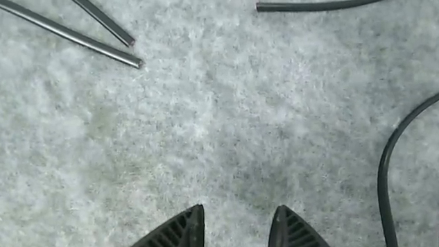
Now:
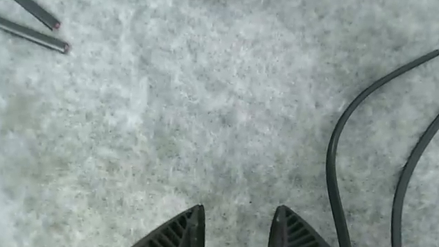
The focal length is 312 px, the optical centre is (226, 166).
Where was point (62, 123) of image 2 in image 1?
[135, 132]
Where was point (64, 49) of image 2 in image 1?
[139, 65]
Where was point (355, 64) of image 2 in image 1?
[409, 80]
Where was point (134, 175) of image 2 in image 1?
[198, 181]
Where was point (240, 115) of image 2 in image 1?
[297, 128]
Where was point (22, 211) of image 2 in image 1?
[101, 210]
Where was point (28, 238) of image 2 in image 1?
[105, 234]
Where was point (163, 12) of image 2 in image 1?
[228, 30]
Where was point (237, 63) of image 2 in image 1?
[295, 78]
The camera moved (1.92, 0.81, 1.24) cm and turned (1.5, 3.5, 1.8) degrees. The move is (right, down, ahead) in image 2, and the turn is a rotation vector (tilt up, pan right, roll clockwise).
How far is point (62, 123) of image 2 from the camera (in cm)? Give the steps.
Same point in image 1: (135, 132)
Lens distortion: small
Without the rotation = (135, 132) rotated by (-1.5, -3.5, -1.8) degrees = (113, 143)
Disparity in x = 113 - 62 = 51 px
Pixels from centre = 113 - 226 = -113 px
Depth = (focal length * move right - pixels from centre * move ahead) / disparity = (312 * 1.92 - (-113) * 1.24) / 51 = (599.04 - (-140.12)) / 51 = 739.16 / 51 = 14.5 cm
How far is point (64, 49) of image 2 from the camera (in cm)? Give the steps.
Same point in image 1: (139, 65)
Lens distortion: small
Without the rotation = (139, 65) rotated by (-1.5, -3.5, -1.8) degrees = (116, 75)
Disparity in x = 116 - 64 = 52 px
Pixels from centre = 116 - 226 = -110 px
Depth = (focal length * move right - pixels from centre * move ahead) / disparity = (312 * 1.92 - (-110) * 1.24) / 52 = (599.04 - (-136.4)) / 52 = 735.44 / 52 = 14.1 cm
